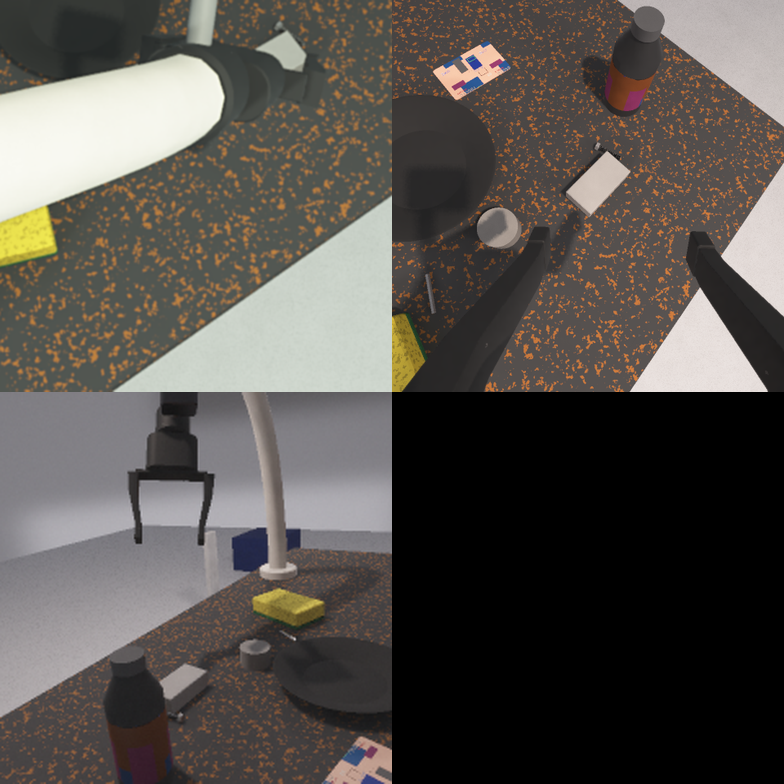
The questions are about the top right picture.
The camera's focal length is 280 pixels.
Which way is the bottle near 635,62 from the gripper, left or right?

right

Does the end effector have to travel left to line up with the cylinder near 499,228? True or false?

true

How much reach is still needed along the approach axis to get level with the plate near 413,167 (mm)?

180 mm

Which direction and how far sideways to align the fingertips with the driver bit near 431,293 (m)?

left: 0.193 m

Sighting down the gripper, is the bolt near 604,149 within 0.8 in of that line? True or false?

true

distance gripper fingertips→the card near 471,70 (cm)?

34.5 cm

